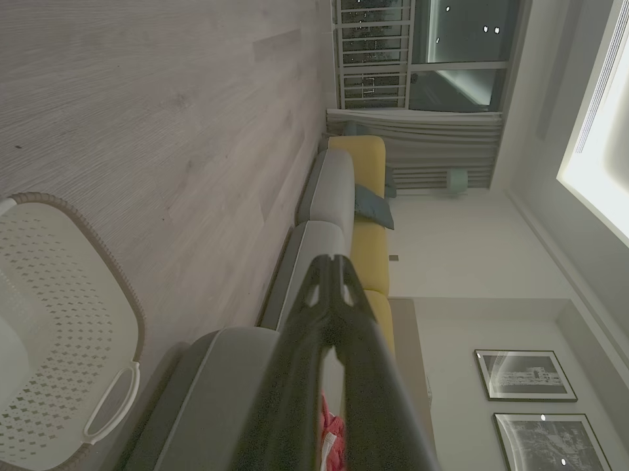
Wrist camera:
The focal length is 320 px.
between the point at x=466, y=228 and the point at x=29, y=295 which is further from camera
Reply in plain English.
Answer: The point at x=466, y=228 is deeper.
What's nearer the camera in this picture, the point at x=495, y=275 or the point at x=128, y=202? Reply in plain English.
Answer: The nearer one is the point at x=128, y=202.
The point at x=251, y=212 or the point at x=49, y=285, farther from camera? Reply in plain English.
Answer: That's the point at x=251, y=212.
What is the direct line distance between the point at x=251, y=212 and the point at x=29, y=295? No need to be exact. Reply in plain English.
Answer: Just about 3 feet.
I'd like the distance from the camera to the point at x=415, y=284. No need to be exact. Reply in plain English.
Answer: I'd estimate 10 feet.
